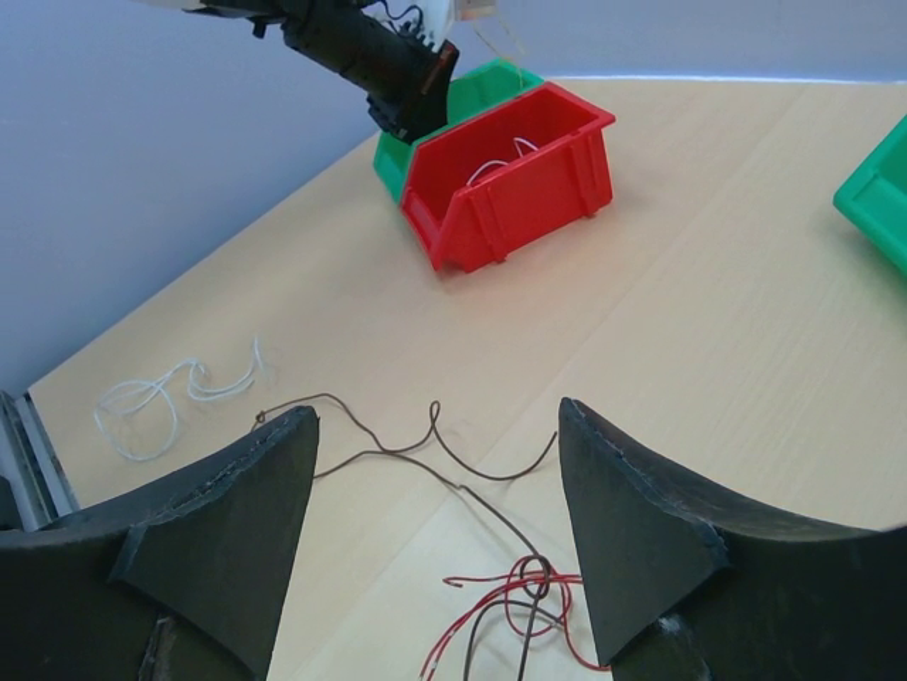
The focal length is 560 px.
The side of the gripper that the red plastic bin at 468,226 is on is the right.
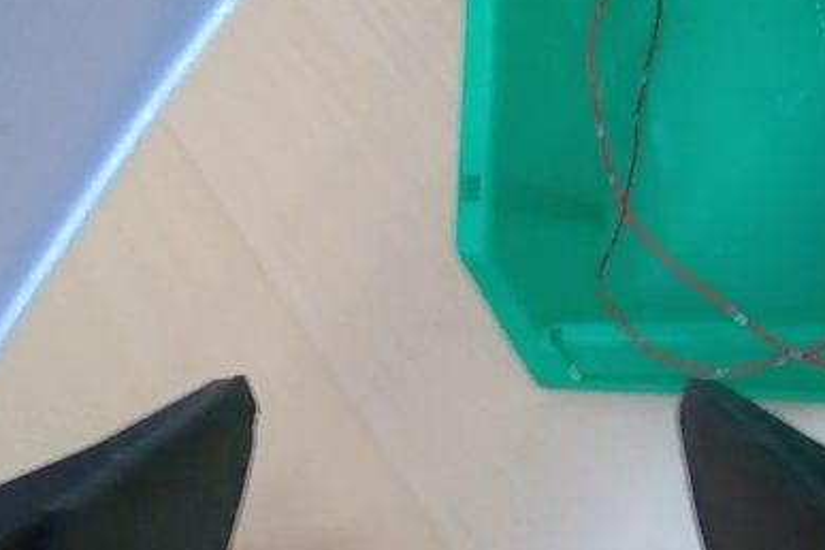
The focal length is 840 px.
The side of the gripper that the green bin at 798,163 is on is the right.
